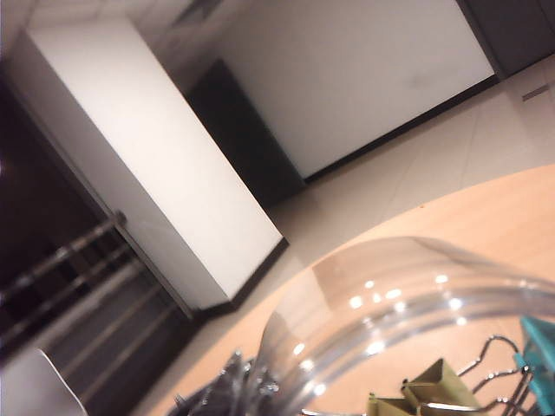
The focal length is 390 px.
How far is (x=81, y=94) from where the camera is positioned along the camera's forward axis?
2.74m

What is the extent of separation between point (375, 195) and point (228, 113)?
245.8 cm

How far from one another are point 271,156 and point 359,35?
1.81 meters

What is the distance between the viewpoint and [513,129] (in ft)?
9.64

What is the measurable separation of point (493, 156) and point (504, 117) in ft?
2.53

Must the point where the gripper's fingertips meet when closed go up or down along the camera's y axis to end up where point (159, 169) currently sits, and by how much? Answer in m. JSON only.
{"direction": "up", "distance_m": 0.346}

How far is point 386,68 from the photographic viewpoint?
4280mm

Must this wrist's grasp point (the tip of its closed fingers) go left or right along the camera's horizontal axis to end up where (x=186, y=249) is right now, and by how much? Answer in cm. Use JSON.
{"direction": "left", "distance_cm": 76.5}

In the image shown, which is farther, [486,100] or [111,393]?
[486,100]

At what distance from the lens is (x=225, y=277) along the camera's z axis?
10.513 ft

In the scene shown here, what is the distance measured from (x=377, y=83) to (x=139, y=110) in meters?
2.62

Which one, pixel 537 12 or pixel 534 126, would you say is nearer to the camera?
pixel 534 126

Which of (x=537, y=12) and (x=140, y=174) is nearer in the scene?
(x=140, y=174)

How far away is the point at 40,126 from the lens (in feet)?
9.84

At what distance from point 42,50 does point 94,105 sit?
1.500ft

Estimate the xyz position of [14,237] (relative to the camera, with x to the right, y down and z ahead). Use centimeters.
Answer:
(-200.9, 20.8, 293.7)

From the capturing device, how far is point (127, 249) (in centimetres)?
334.5

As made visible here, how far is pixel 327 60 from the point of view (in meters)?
4.40

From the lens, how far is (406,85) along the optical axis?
432.2cm

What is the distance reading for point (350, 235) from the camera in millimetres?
3081

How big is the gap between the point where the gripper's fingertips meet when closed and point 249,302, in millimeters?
3240

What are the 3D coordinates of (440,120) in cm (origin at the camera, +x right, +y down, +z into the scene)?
(170.8, -96.6, 432.2)

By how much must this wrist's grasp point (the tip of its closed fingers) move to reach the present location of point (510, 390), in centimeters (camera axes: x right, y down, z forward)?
(16.1, 8.4, 17.0)

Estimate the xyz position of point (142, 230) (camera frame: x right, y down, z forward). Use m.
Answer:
(-1.153, 0.178, 3.201)

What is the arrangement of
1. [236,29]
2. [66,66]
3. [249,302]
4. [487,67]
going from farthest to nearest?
1. [236,29]
2. [487,67]
3. [249,302]
4. [66,66]

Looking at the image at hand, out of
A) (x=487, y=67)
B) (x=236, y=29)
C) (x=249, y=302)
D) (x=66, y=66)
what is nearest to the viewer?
(x=66, y=66)

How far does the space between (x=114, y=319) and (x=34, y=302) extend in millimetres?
559
